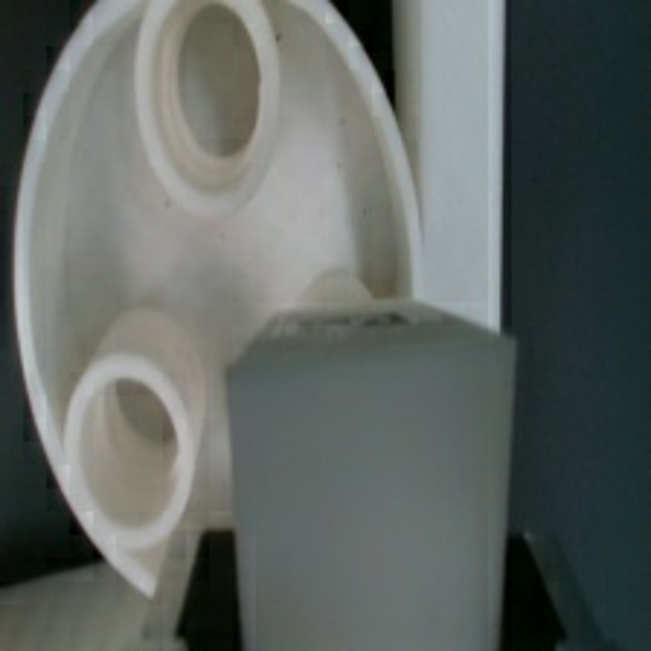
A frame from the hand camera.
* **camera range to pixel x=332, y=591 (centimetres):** 6.7
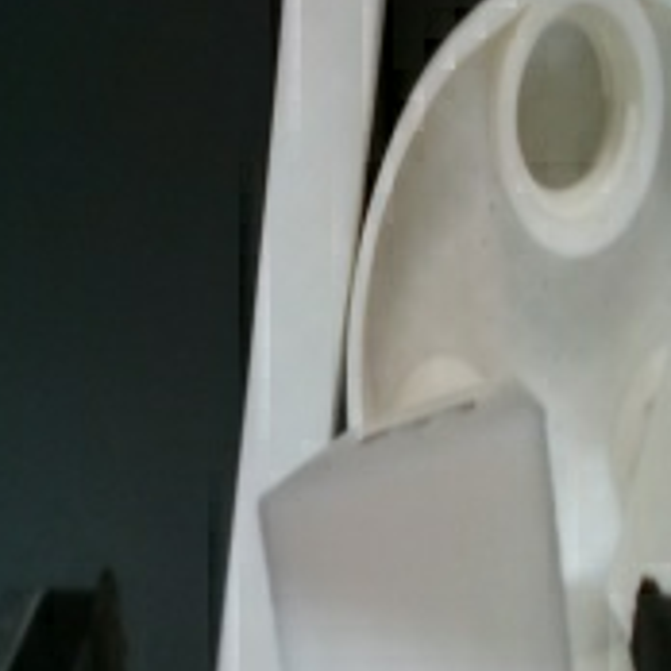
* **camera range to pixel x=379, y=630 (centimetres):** 7.7
